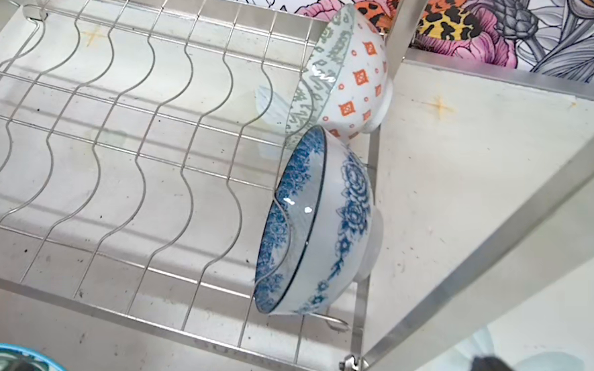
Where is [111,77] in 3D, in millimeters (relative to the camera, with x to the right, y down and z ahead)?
(-190, -102, 432)

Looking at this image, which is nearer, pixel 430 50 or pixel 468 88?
pixel 468 88

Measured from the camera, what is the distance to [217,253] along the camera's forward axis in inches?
14.55

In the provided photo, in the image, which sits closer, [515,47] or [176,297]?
[176,297]

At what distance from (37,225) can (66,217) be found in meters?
0.024

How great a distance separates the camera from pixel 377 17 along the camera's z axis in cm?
51.4

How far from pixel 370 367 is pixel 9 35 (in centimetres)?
46.1

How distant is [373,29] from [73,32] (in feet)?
1.069

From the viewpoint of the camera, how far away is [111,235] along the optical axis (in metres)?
0.363

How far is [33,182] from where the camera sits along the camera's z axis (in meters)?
0.373

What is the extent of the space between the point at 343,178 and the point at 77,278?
225mm

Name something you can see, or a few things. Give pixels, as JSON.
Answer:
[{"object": "blue floral bowl", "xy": [311, 222]}]

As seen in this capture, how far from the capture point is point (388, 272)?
386 millimetres

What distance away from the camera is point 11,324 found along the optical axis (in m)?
0.323

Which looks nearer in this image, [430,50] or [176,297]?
[176,297]

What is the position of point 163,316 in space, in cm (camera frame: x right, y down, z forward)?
(-10.2, 9.0, 34.3)

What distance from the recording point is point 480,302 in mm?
171

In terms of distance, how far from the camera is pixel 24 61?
429 mm
